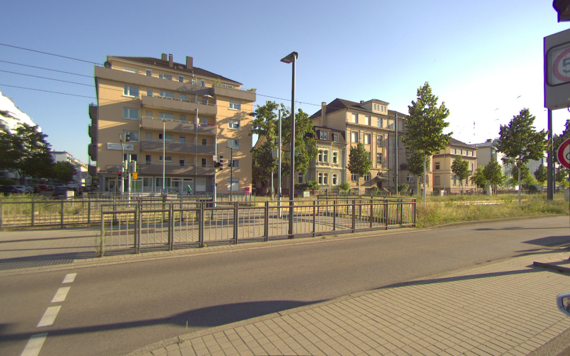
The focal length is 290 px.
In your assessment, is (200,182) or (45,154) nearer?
(200,182)

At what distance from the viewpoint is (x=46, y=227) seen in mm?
8775

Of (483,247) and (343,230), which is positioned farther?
(343,230)

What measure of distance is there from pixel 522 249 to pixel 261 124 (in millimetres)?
40293

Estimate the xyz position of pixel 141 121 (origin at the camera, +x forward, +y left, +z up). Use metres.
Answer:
(36.22, 18.05, 6.96)

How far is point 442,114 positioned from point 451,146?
72775 millimetres

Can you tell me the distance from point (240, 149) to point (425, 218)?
34.7 m

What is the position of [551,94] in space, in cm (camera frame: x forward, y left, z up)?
(512, -464, 144)

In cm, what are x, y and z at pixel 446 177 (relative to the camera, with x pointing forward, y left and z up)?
(7492, -4070, 69)

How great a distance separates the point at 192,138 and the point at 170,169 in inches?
220

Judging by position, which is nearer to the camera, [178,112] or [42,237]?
[42,237]

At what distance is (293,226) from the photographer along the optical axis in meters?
9.27

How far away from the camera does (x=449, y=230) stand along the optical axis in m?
9.21

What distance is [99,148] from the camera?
3525cm

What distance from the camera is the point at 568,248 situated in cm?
623

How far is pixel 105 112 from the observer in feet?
117

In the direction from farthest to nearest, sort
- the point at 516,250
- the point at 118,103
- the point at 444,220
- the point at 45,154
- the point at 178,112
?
the point at 45,154 > the point at 178,112 > the point at 118,103 > the point at 444,220 > the point at 516,250

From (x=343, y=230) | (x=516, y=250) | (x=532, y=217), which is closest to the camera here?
(x=516, y=250)

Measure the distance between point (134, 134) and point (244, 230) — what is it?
35165mm

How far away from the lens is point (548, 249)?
6229 mm

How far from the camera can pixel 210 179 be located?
42.3m

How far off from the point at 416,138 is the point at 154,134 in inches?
1359

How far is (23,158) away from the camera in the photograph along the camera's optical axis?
57.7m
